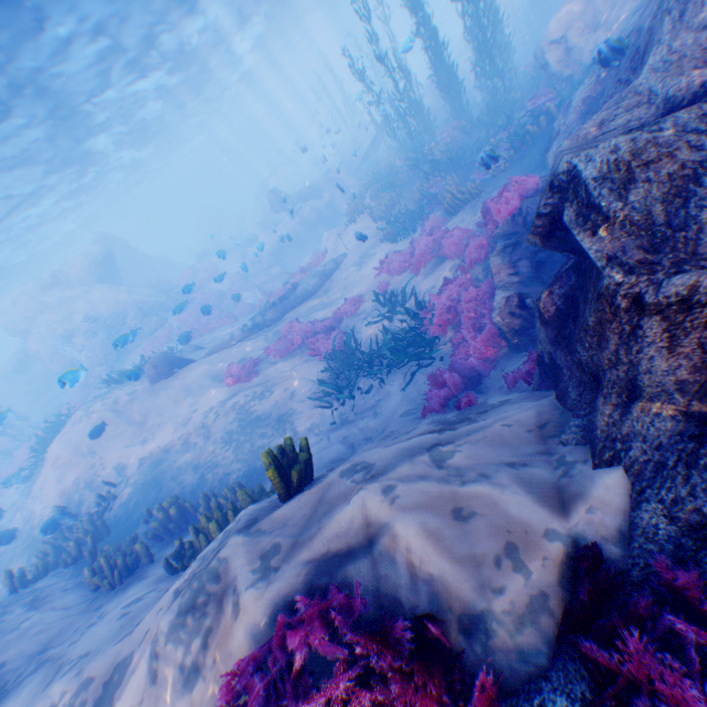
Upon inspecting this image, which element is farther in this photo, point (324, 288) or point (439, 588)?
point (324, 288)

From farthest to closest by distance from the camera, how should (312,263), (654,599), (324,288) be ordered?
(312,263), (324,288), (654,599)

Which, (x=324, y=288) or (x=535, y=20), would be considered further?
(x=535, y=20)

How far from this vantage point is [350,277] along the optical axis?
15680 millimetres

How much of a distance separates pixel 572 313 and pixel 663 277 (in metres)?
1.55

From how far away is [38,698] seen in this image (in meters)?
4.23

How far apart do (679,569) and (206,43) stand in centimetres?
3315

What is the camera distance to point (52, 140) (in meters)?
19.4

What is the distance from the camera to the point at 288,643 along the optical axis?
232 cm

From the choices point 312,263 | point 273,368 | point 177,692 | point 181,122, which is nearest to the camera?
point 177,692

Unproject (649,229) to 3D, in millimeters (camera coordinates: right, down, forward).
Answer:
(2464, -1036, 2947)

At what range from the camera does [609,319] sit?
9.86 feet

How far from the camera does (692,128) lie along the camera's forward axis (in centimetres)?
308

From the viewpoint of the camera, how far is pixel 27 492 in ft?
50.8

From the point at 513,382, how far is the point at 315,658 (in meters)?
5.03

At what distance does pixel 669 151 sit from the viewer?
3.02 metres

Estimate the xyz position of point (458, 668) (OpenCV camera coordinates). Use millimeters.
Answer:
(678, 2027, 2271)

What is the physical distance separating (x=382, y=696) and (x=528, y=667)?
0.92 metres

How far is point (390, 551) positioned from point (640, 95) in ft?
19.5

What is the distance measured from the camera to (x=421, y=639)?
2361 millimetres

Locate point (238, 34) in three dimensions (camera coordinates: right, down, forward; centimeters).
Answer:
(-879, -2427, 2692)

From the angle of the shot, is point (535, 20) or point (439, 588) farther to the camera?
point (535, 20)

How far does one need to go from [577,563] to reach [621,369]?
1.67 metres
